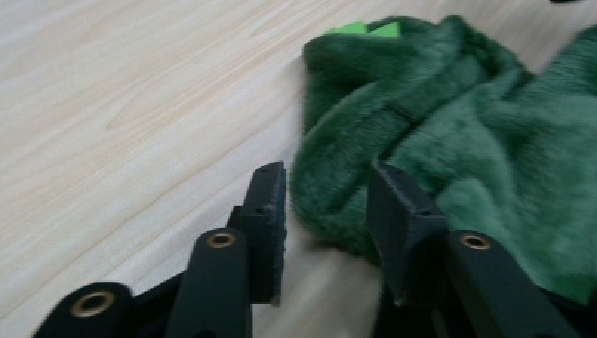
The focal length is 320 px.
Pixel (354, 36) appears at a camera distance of 154mm.
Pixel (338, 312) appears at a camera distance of 124mm.
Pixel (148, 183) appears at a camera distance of 148mm.
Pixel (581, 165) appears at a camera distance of 114mm.
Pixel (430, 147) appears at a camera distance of 119mm.
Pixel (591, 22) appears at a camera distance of 222mm.
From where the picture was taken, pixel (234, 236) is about 72mm away.
